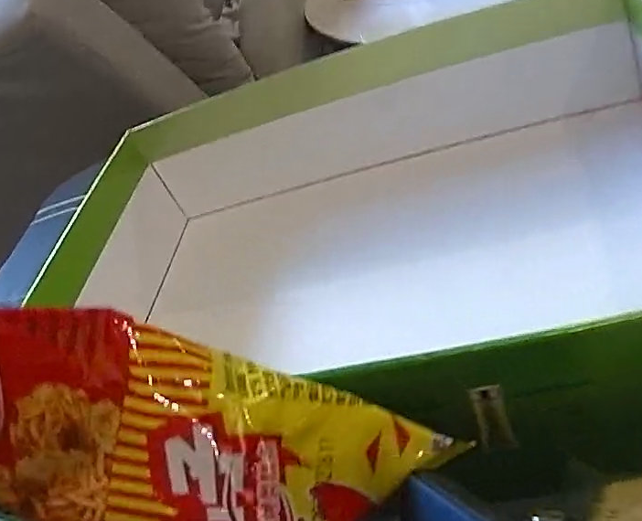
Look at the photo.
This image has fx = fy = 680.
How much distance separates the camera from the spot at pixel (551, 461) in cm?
In camera coordinates, the spot at pixel (551, 461) has a depth of 17.9 cm.

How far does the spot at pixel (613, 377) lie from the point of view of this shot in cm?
The depth of the spot at pixel (613, 377) is 15.4 cm.

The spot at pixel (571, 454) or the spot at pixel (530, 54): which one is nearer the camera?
Of the spot at pixel (571, 454) and the spot at pixel (530, 54), the camera is closer to the spot at pixel (571, 454).

